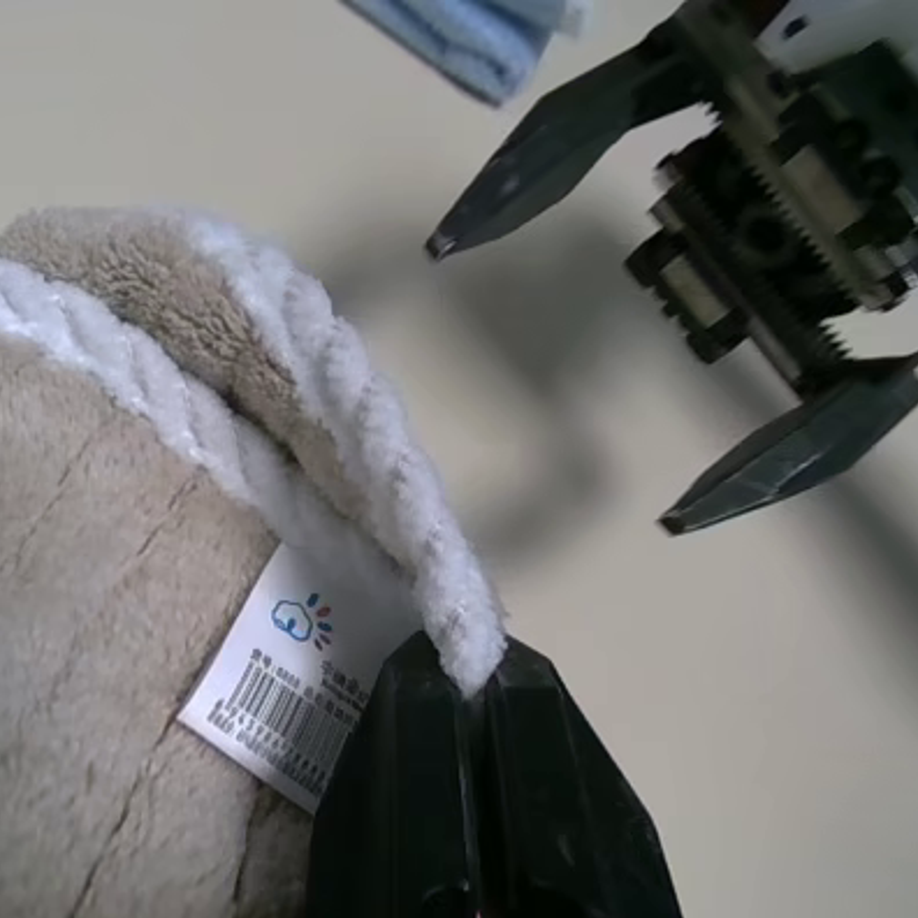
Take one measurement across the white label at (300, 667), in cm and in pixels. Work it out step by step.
True span ≈ 2.9 cm
Edge pixels: (244, 765), (348, 584)
Span in the image = √((348 − 244)² + (765 − 584)²) = 209 px
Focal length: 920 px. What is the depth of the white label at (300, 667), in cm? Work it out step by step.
Distance from the camera = focal length × true span / span in the image = 920 × 2.9 / 209 = 12.8 cm
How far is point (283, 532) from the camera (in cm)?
12.9
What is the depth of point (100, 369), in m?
0.127
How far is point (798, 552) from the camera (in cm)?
31.8
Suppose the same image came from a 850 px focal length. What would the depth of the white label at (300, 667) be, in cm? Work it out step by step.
Distance from the camera = focal length × true span / span in the image = 850 × 2.9 / 209 = 11.8 cm
